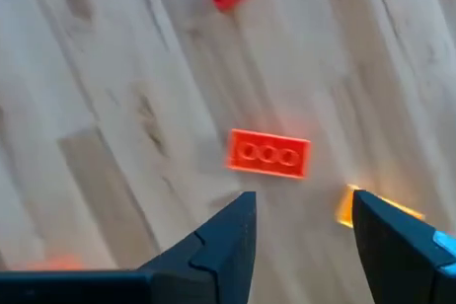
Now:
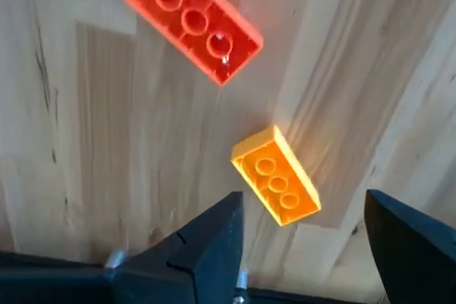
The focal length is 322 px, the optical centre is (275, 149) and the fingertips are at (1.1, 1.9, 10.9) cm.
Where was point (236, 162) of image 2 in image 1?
[344, 221]
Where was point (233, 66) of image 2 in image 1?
[301, 162]
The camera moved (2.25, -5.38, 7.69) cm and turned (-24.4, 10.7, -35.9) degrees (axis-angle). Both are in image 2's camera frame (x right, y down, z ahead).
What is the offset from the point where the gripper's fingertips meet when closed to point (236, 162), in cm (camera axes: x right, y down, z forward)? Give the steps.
In image 1: (344, 221)
Lens distortion: small
Corrected for the turn = (344, 221) rotated by (24.4, -10.7, 35.9) degrees = (273, 98)
Disparity in y = 98 - 162 = -64 px
Pixels from centre = 98 - 149 = -51 px
Depth = (focal length × move down - pixels from centre × move ahead) / disparity = (322 × (-5.38) - (-51) × 7.69) / (-64) = (-1732.36 - (-392.19)) / (-64) = -1340.17 / (-64) = 20.9 cm
Right of the camera = (x - centre x) × depth / focal length = (236 - 275) × 20.9 / 322 = -2.5 cm
Down from the camera = (y - centre y) × depth / focal length = (162 - 149) × 20.9 / 322 = 0.8 cm
Offset = (right, down, depth) - fingertips = (-2.5, 0.8, 20.9) - (1.1, 1.9, 10.9) = (-3.6, -1.1, 10.0) cm
If I closed now, would that point be between the fingertips? no
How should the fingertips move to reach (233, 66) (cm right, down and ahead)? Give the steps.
In image 1: (301, 162)
Lens distortion: small
Corrected for the turn = (301, 162) rotated by (24.4, -10.7, 35.9) degrees = (274, 22)
Disparity in y = 22 - 66 = -44 px
Pixels from centre = 22 - 149 = -127 px
Depth = (focal length × move down - pixels from centre × move ahead) / disparity = (322 × (-5.38) - (-127) × 7.69) / (-44) = (-1732.36 - (-976.63)) / (-44) = -755.73 / (-44) = 17.2 cm
Right of the camera = (x - centre x) × depth / focal length = (233 - 275) × 17.2 / 322 = -2.2 cm
Down from the camera = (y - centre y) × depth / focal length = (66 - 149) × 17.2 / 322 = -4.4 cm
Offset = (right, down, depth) - fingertips = (-2.2, -4.4, 17.2) - (1.1, 1.9, 10.9) = (-3.3, -6.3, 6.3) cm
If I closed now, would that point be between the fingertips? no
